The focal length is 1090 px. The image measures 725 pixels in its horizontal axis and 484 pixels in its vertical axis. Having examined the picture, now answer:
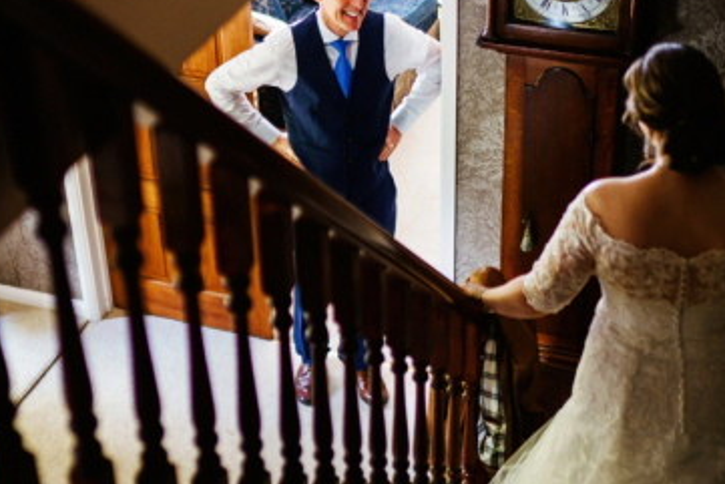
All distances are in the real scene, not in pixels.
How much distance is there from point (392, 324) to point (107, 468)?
0.84 meters

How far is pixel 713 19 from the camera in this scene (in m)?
3.49

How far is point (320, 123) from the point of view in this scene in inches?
152

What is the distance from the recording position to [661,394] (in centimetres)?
248

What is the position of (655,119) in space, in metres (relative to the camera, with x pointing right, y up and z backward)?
(0.58, 0.24, -2.17)

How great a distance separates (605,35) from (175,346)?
89.4 inches

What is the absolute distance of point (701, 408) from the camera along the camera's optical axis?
8.05 feet

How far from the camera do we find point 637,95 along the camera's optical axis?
2.19 m

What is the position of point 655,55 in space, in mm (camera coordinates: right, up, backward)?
(579, 370, -2163)

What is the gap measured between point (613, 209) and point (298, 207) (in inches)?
39.0

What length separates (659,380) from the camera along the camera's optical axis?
2472mm

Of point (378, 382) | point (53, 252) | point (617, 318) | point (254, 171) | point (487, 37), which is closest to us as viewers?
point (53, 252)

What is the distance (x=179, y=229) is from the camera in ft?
3.96

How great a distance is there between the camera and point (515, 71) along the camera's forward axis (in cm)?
359

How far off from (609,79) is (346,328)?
6.60 feet

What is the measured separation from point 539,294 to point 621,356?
268mm

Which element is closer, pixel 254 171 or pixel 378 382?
pixel 254 171

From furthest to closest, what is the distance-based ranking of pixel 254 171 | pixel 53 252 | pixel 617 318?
pixel 617 318, pixel 254 171, pixel 53 252

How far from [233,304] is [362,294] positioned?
458 millimetres

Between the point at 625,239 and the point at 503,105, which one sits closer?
the point at 625,239

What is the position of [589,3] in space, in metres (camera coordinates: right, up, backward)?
(0.71, 0.75, -3.41)

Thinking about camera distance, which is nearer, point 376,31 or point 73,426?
point 73,426

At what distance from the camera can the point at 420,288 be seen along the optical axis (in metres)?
2.09
